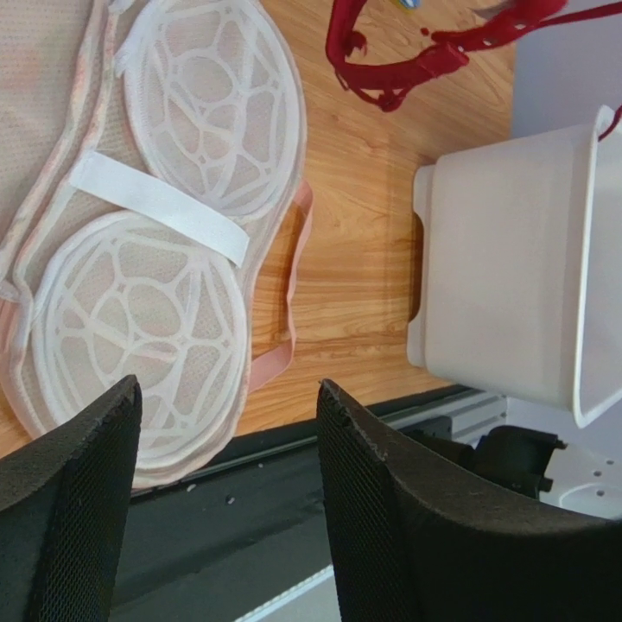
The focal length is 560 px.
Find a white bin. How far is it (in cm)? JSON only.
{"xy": [536, 204], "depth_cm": 48.4}
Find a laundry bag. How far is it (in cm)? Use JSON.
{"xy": [2, 169], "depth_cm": 28.2}
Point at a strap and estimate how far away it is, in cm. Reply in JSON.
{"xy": [102, 175], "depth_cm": 30.5}
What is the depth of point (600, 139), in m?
0.51
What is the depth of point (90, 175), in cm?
30.1
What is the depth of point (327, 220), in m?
0.48
